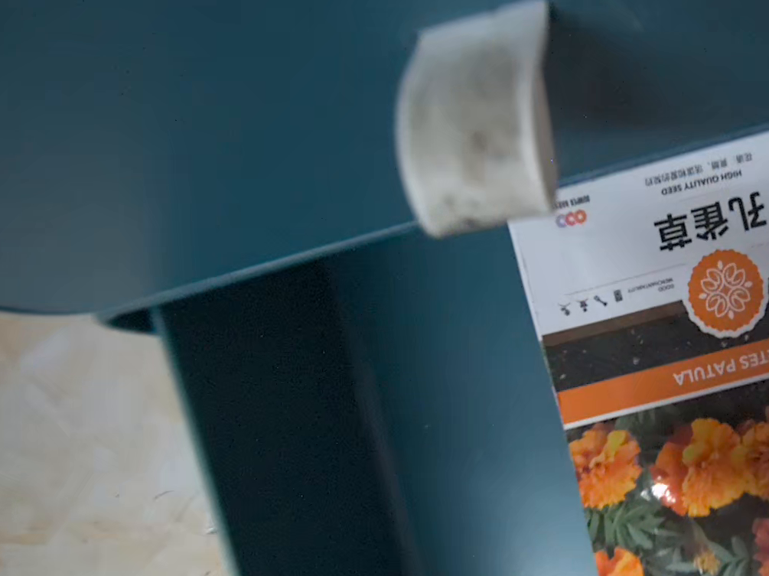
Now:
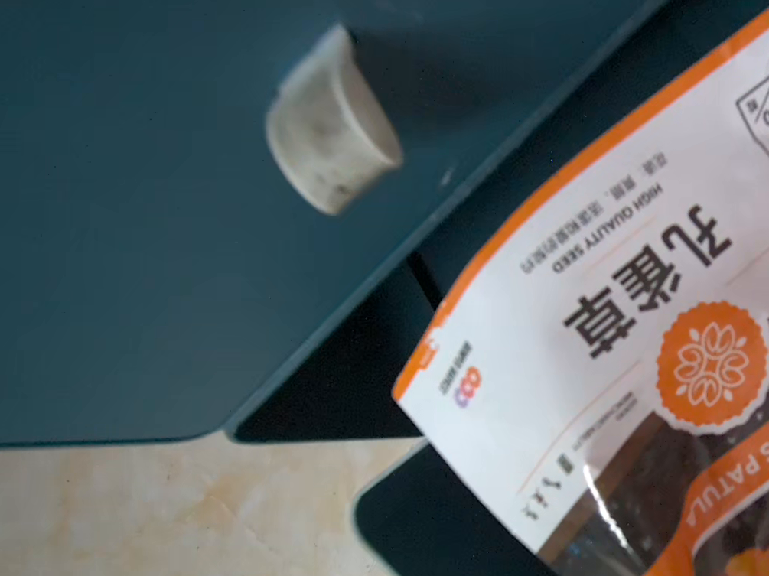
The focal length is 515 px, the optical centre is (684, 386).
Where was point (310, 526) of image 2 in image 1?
[135, 402]
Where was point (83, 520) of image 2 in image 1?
out of view
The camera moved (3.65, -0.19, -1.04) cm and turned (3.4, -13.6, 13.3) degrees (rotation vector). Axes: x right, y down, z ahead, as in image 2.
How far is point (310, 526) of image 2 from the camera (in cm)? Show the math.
Match in image 1: (135, 402)
Lens distortion: small, but non-square pixels can throw off triangulation
Depth by eye: about 31.2 cm
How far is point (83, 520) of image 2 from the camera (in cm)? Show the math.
Match in image 1: out of view, so can't triangulate
Depth by eye: about 37.4 cm
